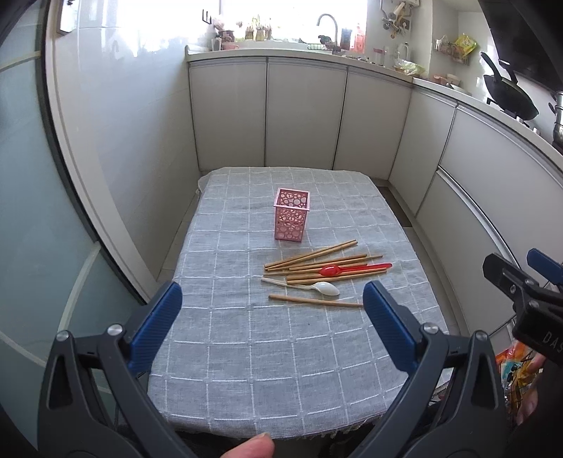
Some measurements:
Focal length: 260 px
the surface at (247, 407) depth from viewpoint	23.6 cm
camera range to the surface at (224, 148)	111.4 cm
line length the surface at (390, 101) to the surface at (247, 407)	131.0 cm
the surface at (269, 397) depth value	25.1 cm
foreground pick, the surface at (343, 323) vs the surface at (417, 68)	the surface at (343, 323)
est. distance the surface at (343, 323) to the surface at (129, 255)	45.7 cm
